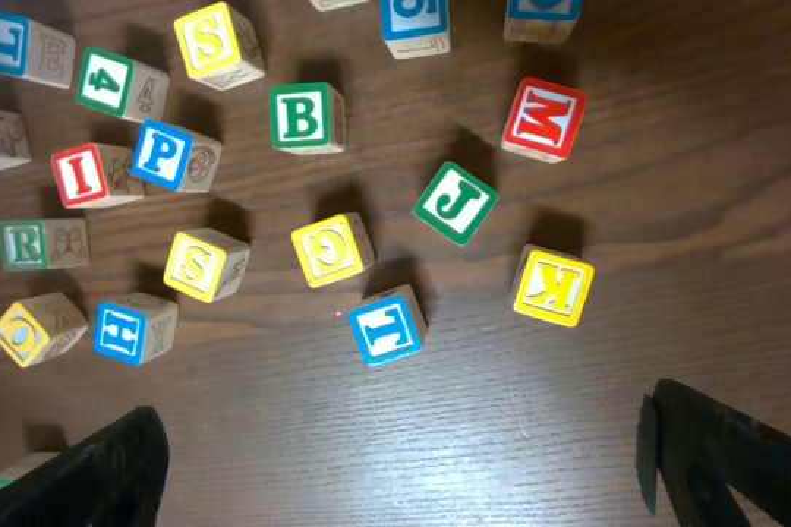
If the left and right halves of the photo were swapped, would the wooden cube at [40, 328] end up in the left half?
no
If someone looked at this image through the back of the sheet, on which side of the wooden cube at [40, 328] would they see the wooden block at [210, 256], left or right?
left
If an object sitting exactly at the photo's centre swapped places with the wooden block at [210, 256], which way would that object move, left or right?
left
